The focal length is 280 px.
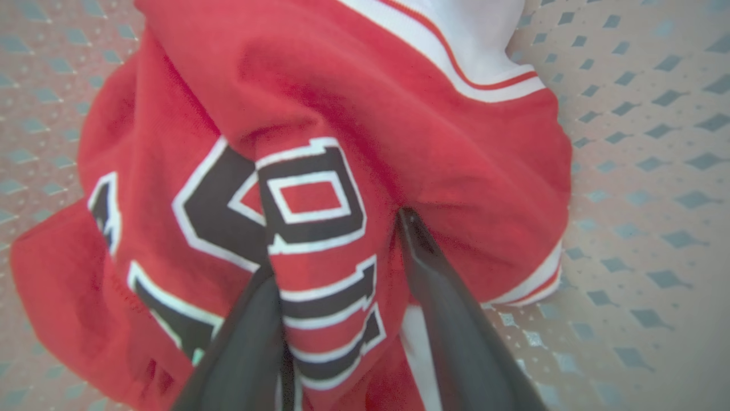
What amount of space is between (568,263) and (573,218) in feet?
0.057

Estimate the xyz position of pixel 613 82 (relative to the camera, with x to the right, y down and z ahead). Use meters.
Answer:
(0.092, -0.042, 0.100)

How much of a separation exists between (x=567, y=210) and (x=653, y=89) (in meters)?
0.048

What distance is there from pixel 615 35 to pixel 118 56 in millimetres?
214

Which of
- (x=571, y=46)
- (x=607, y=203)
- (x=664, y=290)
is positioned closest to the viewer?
(x=664, y=290)

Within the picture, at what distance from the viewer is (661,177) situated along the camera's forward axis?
7.9cm

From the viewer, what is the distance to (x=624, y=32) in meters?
0.095

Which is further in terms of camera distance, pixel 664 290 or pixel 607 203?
pixel 607 203

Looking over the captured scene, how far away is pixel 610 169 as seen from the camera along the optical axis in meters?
0.095

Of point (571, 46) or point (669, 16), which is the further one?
point (571, 46)

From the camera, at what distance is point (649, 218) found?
0.079m

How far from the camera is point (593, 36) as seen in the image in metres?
0.106

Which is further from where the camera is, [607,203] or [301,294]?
[607,203]

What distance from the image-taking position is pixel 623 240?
0.084 m

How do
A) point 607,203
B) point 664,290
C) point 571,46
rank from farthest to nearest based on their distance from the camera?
point 571,46, point 607,203, point 664,290

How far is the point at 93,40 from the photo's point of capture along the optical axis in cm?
11.5

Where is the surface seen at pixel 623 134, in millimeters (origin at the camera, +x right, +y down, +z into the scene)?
(89, -22, 94)

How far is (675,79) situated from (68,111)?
0.232 m

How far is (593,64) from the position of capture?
10.7cm

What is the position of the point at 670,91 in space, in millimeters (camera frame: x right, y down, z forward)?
(94, -32, 81)

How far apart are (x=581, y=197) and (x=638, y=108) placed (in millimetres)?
34

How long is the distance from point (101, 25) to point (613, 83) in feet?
0.691

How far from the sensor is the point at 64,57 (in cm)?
10.7
